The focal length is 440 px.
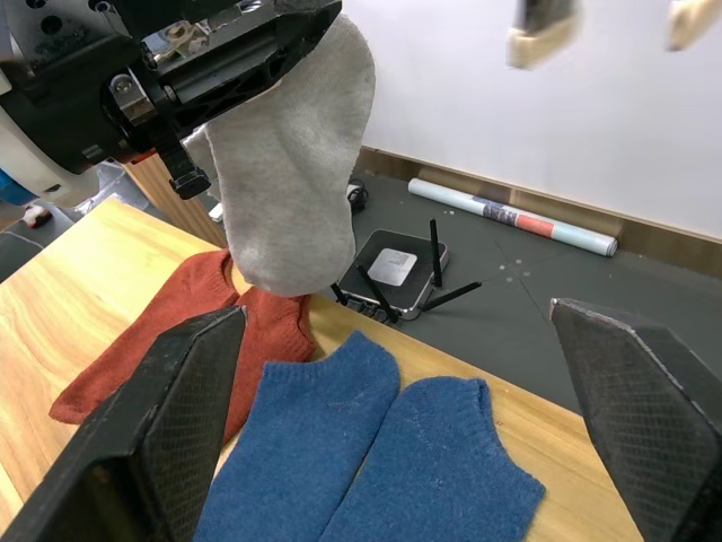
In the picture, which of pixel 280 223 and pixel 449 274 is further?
pixel 449 274

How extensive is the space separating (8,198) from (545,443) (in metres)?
0.283

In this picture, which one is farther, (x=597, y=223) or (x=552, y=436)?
(x=597, y=223)

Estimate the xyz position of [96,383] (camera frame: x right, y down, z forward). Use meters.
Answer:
(-0.220, 0.094, 0.362)

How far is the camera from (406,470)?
265 mm

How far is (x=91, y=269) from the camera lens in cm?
50.7

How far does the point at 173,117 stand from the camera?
0.511 feet

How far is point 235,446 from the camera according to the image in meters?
0.303

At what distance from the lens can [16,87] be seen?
0.443 ft

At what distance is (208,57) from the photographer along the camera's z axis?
149 mm

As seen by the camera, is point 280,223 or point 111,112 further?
point 280,223

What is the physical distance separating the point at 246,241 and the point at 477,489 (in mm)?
195

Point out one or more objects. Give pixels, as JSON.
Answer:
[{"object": "light grey sock", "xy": [296, 169]}]

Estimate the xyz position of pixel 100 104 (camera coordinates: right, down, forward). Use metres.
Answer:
(-0.088, -0.055, 0.146)

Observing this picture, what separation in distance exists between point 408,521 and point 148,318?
290mm

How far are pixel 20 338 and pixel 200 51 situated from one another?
46.5 cm

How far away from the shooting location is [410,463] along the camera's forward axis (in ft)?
0.877

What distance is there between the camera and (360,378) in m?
0.313
